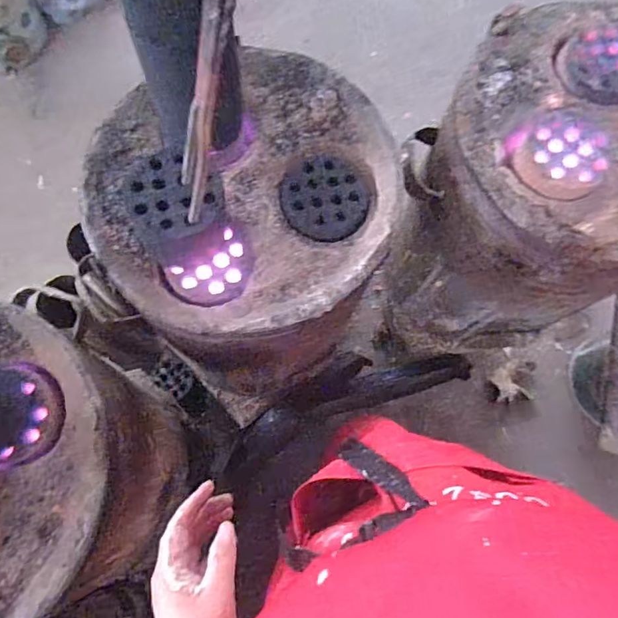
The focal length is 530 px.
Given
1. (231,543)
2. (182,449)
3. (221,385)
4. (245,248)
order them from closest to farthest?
(231,543) → (245,248) → (182,449) → (221,385)

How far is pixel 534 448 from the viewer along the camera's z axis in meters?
1.440

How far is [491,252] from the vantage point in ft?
2.345

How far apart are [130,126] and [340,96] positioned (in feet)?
0.850

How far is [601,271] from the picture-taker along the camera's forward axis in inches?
26.59

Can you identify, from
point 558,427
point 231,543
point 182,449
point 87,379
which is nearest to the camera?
point 231,543

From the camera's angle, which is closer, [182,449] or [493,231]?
[493,231]

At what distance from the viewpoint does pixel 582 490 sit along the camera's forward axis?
142.6 cm

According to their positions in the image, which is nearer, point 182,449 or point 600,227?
point 600,227

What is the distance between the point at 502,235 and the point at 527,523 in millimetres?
478

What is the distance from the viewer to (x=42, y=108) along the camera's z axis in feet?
5.388

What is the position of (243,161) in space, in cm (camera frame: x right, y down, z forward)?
(-8.1, -17.8, 64.7)

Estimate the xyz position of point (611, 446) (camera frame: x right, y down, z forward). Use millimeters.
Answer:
(591, 273, 1080)

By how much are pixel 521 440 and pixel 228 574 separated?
1.244 meters

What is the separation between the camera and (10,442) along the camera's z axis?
0.527 metres

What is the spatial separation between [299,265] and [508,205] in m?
0.255

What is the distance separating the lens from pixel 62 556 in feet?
1.628

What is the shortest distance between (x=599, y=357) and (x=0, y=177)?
1.733 metres

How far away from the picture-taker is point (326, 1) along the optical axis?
182.4 centimetres

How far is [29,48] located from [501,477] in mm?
1803

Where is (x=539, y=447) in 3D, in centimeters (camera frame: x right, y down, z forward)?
(60.3, 36.8, 143.8)

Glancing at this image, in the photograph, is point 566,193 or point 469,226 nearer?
point 566,193

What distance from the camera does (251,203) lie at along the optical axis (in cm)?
63.0
